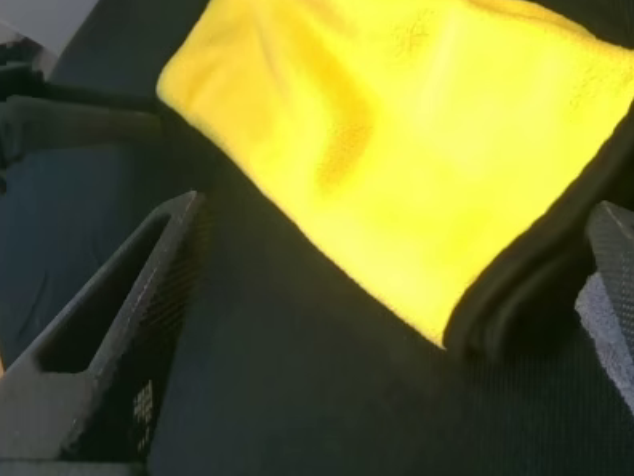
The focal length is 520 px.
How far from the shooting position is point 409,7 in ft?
0.730

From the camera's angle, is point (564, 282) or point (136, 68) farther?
point (136, 68)

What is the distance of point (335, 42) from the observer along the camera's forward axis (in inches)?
10.10

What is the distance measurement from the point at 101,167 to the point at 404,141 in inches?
10.87

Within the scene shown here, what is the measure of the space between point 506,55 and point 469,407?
0.134m

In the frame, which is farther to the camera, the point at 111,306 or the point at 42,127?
the point at 42,127

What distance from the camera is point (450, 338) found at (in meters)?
0.174

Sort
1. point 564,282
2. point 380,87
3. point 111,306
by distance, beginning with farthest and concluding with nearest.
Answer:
point 380,87
point 564,282
point 111,306

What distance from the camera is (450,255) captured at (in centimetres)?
18.3

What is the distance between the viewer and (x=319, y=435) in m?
0.225

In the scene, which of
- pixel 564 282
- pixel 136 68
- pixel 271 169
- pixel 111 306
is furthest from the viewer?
pixel 136 68

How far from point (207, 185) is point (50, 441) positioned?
265mm

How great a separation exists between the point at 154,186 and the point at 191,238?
10.35 inches

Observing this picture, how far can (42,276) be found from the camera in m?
0.412

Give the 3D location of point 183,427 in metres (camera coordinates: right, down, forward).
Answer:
(-0.068, 0.097, 0.274)

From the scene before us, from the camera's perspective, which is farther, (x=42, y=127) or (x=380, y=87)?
(x=42, y=127)

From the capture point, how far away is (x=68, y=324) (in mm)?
90

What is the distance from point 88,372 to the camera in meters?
0.081

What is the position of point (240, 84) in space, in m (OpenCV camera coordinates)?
(-0.043, -0.089, 0.305)

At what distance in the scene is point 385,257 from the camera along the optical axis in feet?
0.665

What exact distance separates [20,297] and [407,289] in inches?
13.84

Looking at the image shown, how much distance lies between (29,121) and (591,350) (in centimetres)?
28.2

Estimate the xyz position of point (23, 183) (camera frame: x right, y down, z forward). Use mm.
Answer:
(-261, -49, 486)
